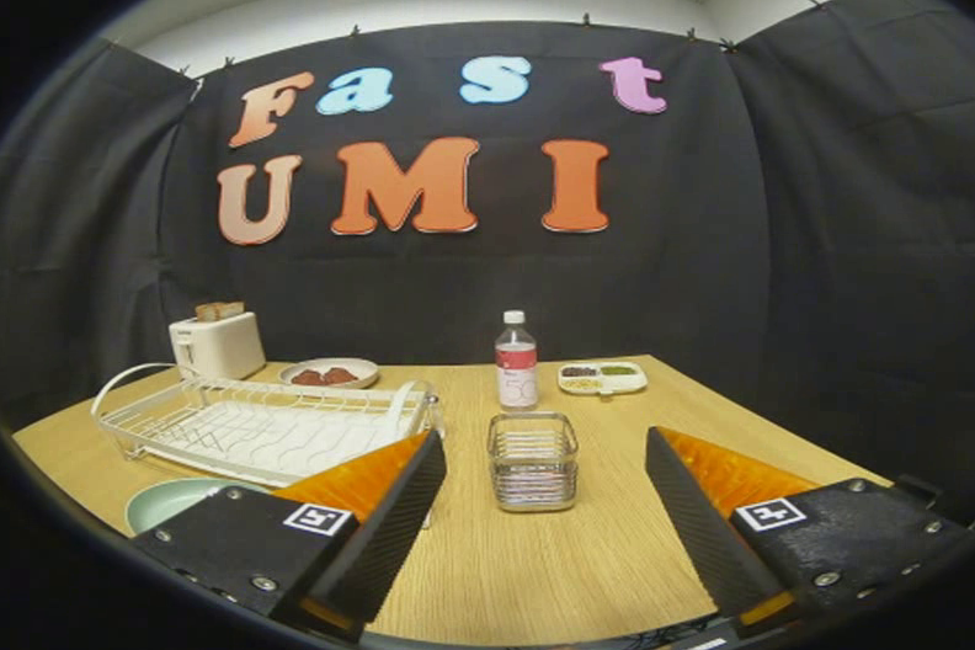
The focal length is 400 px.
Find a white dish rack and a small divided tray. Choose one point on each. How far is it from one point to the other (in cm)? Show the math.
White dish rack: pixel (264, 429), depth ~ 44.9 cm
Small divided tray: pixel (602, 378), depth ~ 71.0 cm
Gap across the image ~ 50.7 cm
Depth gap = 71.0 - 44.9 = 26.1 cm
Straight-line distance = sqrt(gap across the image**2 + depth gap**2) = sqrt(50.7**2 + 26.1**2) = 57.0 cm
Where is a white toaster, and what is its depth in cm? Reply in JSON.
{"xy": [218, 342], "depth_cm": 57.2}
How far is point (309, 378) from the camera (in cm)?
68.2
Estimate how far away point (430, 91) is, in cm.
86.2
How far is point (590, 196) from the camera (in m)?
0.898
